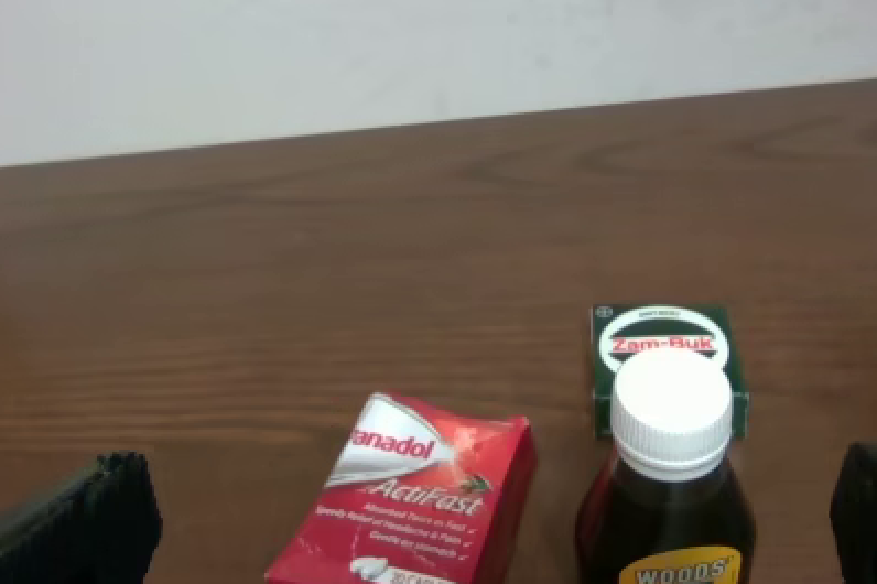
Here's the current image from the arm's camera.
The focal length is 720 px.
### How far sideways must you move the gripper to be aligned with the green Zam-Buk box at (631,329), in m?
That's 0.071 m right.

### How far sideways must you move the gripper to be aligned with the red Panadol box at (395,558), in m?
That's 0.026 m left.

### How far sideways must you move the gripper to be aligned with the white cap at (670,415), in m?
That's 0.048 m right.

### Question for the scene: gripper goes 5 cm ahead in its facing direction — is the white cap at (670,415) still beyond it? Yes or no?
Yes

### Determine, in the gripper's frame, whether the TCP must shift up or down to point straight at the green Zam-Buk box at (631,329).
Move the gripper down.

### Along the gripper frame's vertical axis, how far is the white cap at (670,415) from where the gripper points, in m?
It's 0.045 m down.

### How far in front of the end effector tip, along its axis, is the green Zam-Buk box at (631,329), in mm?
The green Zam-Buk box at (631,329): 204 mm.

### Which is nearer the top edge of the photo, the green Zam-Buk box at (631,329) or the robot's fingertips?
The green Zam-Buk box at (631,329) is nearer the top of the photo than the robot's fingertips.

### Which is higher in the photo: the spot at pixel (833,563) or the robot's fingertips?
In the photo, the robot's fingertips appear higher than the spot at pixel (833,563).

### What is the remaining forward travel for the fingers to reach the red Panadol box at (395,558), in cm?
Approx. 9.2 cm.

